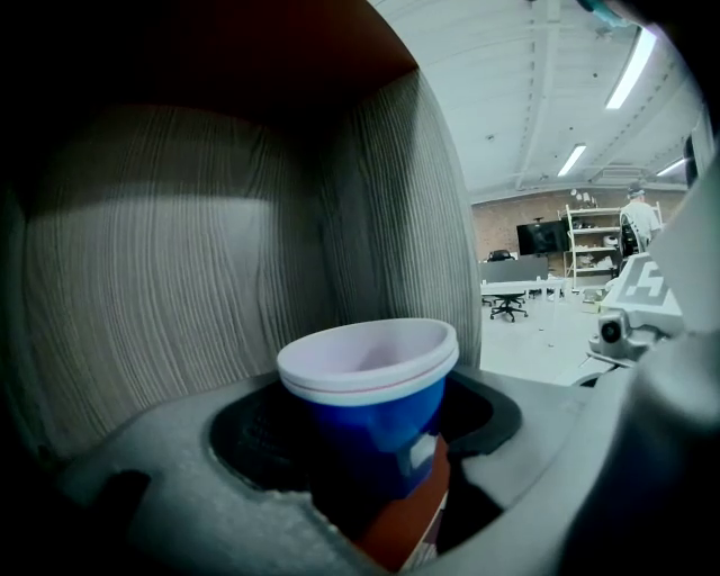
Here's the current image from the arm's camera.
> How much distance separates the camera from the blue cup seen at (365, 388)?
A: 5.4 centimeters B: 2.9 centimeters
A
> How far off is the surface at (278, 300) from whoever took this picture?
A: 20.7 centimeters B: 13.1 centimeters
B
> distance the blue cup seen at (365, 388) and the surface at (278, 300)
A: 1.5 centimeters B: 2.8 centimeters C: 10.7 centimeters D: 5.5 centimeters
C
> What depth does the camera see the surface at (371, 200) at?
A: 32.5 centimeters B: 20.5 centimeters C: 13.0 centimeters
C
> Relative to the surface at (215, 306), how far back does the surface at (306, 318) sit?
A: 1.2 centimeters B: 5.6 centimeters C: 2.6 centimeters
B
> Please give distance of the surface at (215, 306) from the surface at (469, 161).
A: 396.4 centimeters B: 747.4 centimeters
A
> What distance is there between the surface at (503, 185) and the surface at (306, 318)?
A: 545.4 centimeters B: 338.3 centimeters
A
